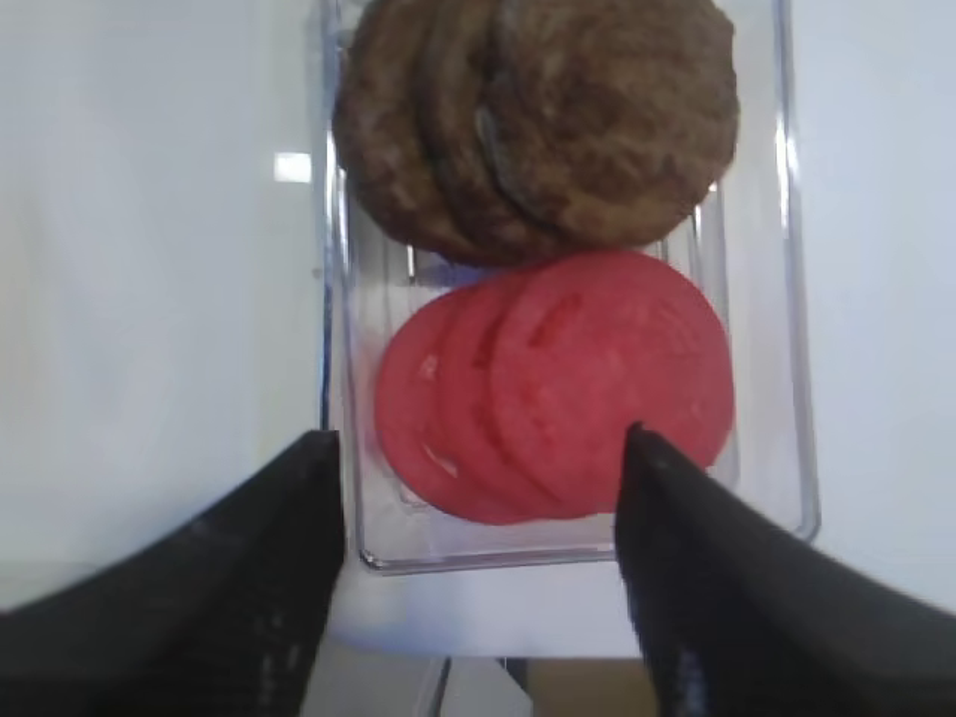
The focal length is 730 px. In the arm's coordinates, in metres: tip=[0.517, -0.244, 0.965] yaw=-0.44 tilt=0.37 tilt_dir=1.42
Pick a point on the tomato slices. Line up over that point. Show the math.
Tomato slices: pixel (559, 383)
Where the gripper would land: (516, 434)
Error right in the image ≈ 0.013 m
Error up in the image ≈ 0.016 m
Image right, in the arm's axes = (cos(yaw), sin(yaw)) = (cos(-0.44), sin(-0.44)) = (0.905, -0.426)
Image up, in the arm's axes = (-sin(yaw), cos(yaw)) = (0.426, 0.905)
Move = error right × image right + error up × image up = 0.013 × (0.905, -0.426) + 0.016 × (0.426, 0.905) = (0.019, 0.009) m
Goal = tip + move = (0.517, -0.244) + (0.019, 0.009) = (0.536, -0.235) m
Length of the move = √(0.019² + 0.009²) = 0.021 m
Lined up before moving (within 0.02 m)? 0.021 ≥ 0.02, so no
